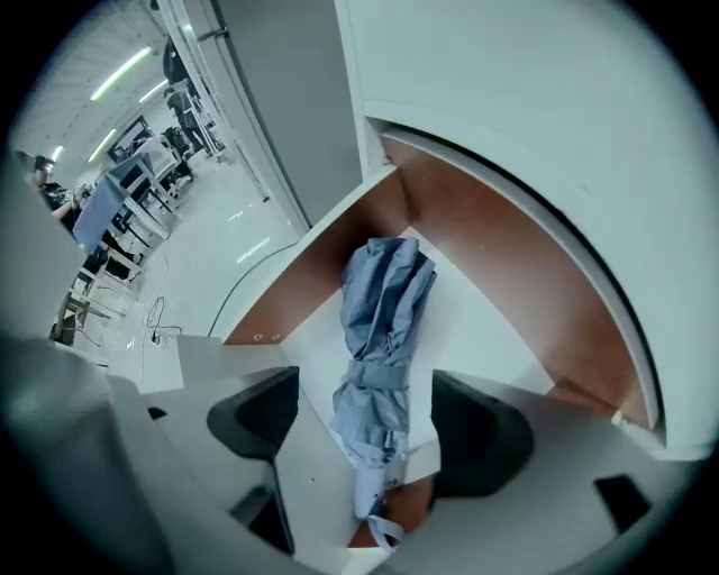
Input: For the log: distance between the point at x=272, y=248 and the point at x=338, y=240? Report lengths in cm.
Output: 69.1 cm
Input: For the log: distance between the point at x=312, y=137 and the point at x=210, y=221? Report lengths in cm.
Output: 109.0 cm
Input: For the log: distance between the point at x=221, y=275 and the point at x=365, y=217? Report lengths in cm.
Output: 89.0 cm
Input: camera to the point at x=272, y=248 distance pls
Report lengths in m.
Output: 0.715 m
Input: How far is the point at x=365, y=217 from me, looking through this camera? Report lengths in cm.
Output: 15.3 cm
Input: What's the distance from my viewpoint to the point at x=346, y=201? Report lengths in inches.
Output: 5.4 in
